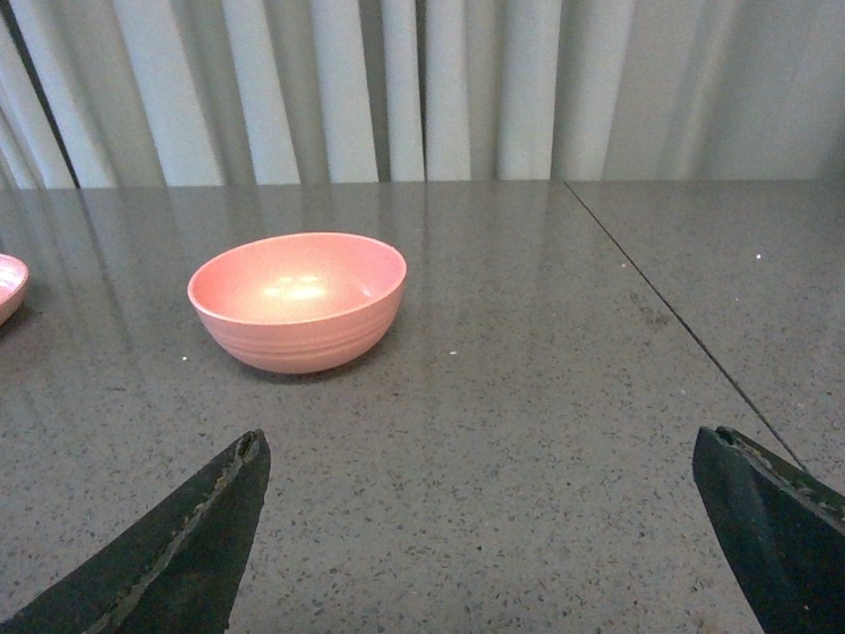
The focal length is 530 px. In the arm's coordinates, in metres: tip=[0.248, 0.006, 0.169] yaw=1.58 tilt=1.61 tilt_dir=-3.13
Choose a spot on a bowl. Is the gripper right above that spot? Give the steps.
Bowl: at (297, 303)
Going straight down, the gripper lands: below the image
Gap right in the image: about -0.105 m
Gap up in the image: about 0.274 m
Image right, in the arm's axes = (cos(yaw), sin(yaw)) = (cos(1.58), sin(1.58)) = (-0.009, 1.000)
Image up, in the arm's axes = (-sin(yaw), cos(yaw)) = (-1.000, -0.009)
Move = gap right * image right + gap up * image up = -0.105 * (-0.009, 1.000) + 0.274 * (-1.000, -0.009) = (-0.273, -0.107) m
New position = tip + move = (0.248, 0.006) + (-0.273, -0.107) = (-0.025, -0.101) m
Length of the move = sqrt((-0.273)^2 + (-0.107)^2) = 0.293 m
Lined up (within 0.02 m)? 0.293 >= 0.02, so no
